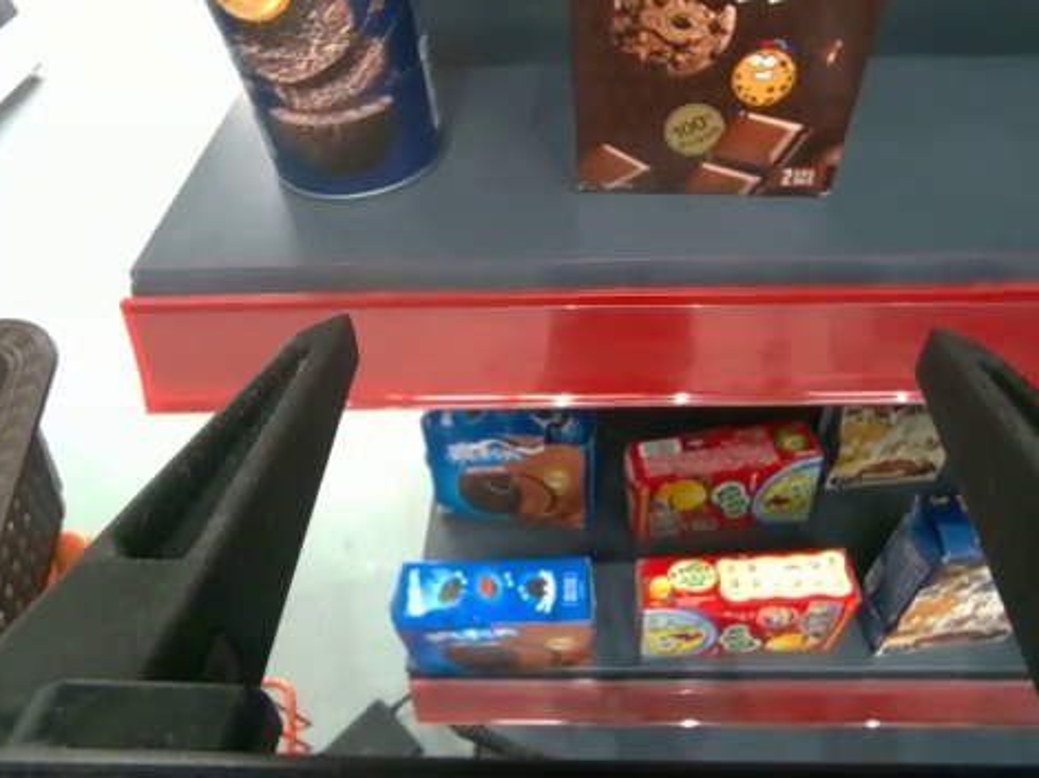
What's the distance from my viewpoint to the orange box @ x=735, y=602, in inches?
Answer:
18.2
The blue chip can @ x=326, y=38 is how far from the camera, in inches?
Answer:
8.3
